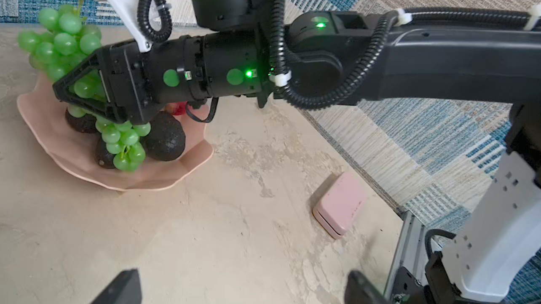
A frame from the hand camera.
Grasp planning: width of the pink case at [336, 211]?
[A] 3 inches
[B] 4 inches
=> [A] 3 inches
Which is farther from the spot the photo was taken from, the fruit bowl or the pink case at [336, 211]?
[A] the pink case
[B] the fruit bowl
=> [A] the pink case
